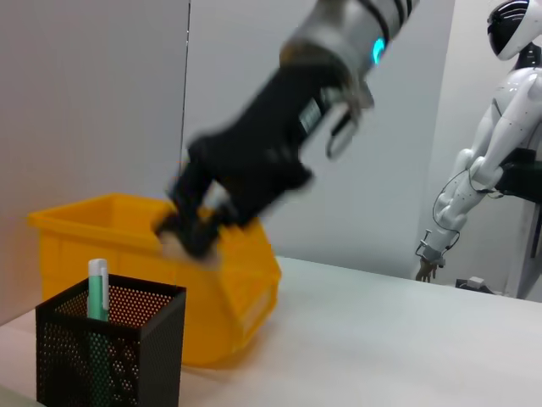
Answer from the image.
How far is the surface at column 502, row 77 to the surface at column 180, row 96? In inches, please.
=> Looks like 83 in.
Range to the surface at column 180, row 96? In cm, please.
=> Roughly 85 cm from the viewpoint.
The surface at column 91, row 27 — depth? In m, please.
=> The camera is 0.60 m from the surface at column 91, row 27.
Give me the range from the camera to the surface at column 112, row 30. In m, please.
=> Depth: 0.64 m.
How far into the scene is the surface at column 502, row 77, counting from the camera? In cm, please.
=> The camera is 248 cm from the surface at column 502, row 77.
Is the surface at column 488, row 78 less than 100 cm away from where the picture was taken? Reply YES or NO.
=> NO
